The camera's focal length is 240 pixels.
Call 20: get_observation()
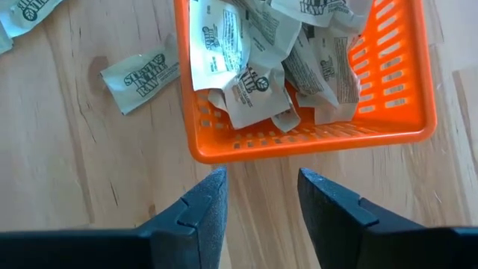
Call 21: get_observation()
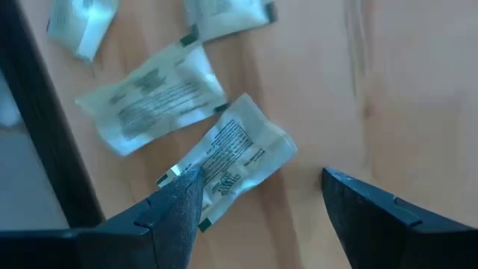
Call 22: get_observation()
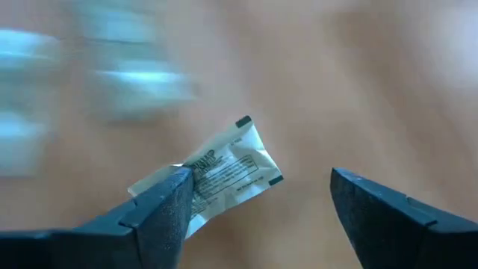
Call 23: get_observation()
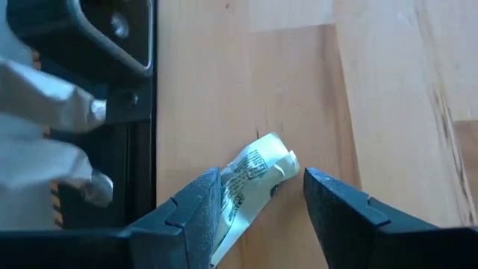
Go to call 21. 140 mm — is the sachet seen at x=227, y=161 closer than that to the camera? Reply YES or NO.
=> YES
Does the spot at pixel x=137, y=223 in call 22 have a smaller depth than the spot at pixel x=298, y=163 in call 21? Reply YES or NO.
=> YES
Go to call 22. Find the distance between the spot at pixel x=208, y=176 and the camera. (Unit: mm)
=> 92
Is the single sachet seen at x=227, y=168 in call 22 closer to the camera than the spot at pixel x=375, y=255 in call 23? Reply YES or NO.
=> NO
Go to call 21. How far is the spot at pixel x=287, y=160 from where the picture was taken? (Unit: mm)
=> 107
